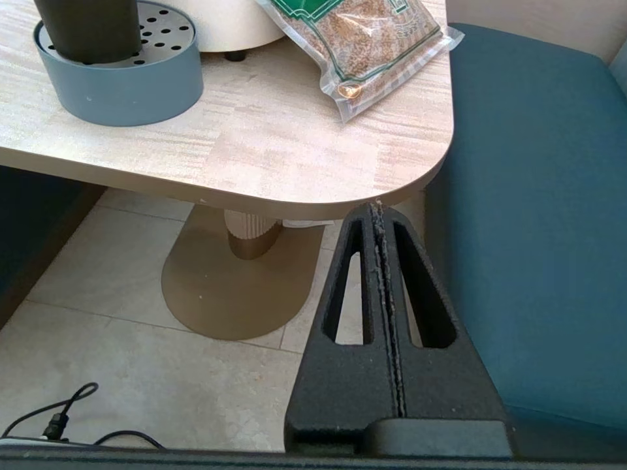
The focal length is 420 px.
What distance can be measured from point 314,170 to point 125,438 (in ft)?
2.469

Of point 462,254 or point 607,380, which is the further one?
point 462,254

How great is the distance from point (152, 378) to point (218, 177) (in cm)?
72.0

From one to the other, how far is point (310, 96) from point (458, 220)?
17.32 inches

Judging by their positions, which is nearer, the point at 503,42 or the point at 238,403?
the point at 238,403

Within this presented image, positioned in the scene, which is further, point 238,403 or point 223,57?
point 238,403

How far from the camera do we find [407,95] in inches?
16.01

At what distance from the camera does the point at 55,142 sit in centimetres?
32.2

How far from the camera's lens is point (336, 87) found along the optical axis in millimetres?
362

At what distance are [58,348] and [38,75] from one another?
732mm

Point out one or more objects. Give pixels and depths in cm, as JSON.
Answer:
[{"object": "tray", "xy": [119, 91], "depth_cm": 31.9}]

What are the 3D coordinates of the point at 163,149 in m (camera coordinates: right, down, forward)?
(-0.115, -0.065, 0.327)

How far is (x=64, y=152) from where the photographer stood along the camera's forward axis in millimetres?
315

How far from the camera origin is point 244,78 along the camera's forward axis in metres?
0.402

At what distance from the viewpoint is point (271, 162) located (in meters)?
0.328

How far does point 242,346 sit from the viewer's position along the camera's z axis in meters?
0.938

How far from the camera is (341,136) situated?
35.7cm

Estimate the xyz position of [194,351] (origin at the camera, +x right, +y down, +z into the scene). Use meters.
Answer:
(-0.258, 0.256, 0.925)
